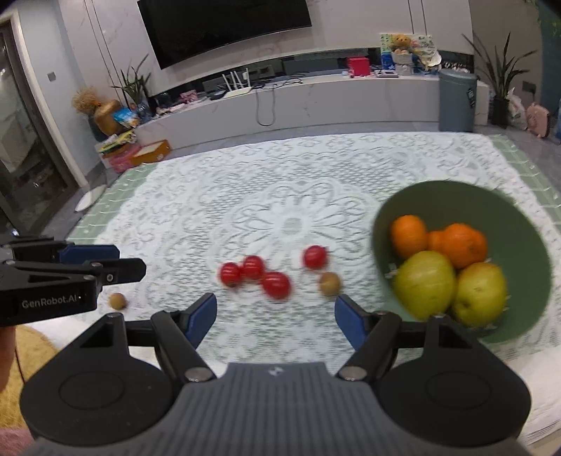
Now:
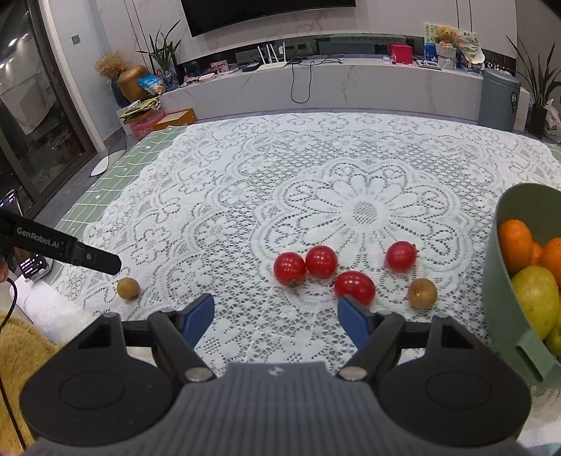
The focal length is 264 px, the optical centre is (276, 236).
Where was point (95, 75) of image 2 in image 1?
[72, 111]
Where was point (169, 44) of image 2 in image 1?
[140, 77]
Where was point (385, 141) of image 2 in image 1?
[320, 161]
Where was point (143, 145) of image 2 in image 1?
[121, 182]
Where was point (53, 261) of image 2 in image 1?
hidden
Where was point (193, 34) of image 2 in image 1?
[162, 67]
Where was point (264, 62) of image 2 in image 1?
[230, 89]
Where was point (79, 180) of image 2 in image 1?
[64, 215]
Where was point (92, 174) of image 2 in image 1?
[76, 209]
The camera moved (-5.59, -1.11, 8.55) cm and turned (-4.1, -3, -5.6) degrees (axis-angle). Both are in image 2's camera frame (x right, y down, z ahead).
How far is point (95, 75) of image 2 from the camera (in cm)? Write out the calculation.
In image 1: (72, 111)
Lens distortion: too large to triangulate
Depth by eye ~ 182.1 cm
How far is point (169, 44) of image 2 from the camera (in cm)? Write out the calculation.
In image 1: (140, 77)
Lens distortion: too large to triangulate
Depth by eye ~ 160.2 cm
